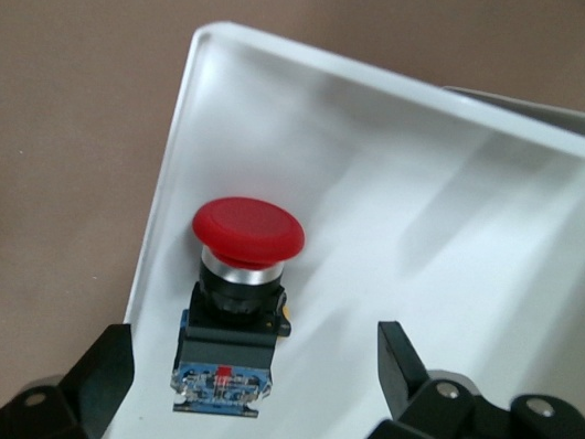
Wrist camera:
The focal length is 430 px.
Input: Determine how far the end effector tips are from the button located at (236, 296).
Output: About 1.1 inches
